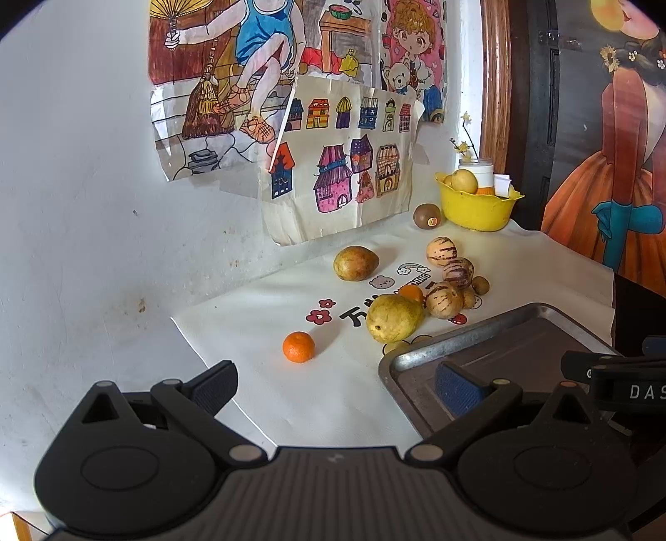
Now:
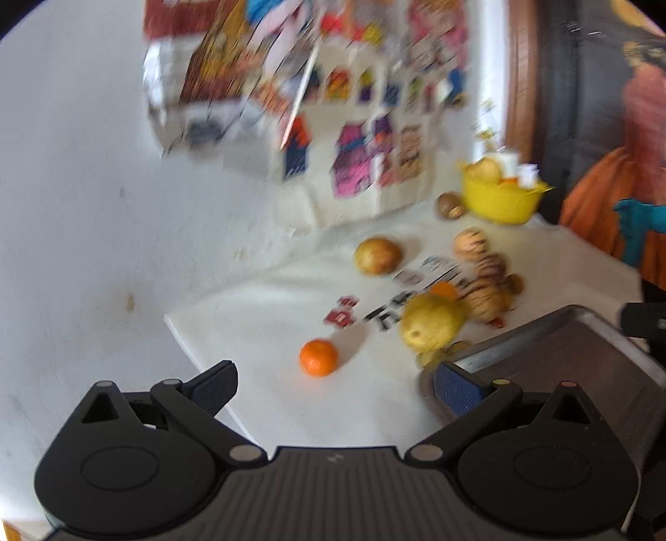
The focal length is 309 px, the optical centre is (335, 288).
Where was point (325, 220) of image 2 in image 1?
[309, 233]
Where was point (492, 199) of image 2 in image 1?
[466, 208]
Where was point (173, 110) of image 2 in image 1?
[177, 141]
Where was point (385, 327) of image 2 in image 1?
[358, 323]
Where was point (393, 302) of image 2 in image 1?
[366, 303]
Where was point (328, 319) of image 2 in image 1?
[309, 318]
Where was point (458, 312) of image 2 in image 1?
[416, 309]
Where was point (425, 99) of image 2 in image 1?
[401, 118]
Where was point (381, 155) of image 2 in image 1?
[359, 173]
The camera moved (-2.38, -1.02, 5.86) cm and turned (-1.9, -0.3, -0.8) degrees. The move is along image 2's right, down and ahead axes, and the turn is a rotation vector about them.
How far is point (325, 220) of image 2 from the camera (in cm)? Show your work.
Same point in image 1: (309, 233)
Lens distortion: small
Without the rotation = (309, 233) rotated by (1.9, 0.3, 0.8) degrees = (311, 222)
Shift in x = 311 - 325 = -14 px
Pixels from centre = 311 - 335 = -24 px
Depth = (focal length × move right - pixels from centre × move ahead) / shift = (309 × (-2.38) - (-24) × 5.86) / (-14) = (-735.42 - (-140.64)) / (-14) = -594.78 / (-14) = 42.5 cm
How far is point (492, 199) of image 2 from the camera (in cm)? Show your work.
Same point in image 1: (466, 208)
Lens distortion: too large to triangulate
Depth ≈ 53.8 cm
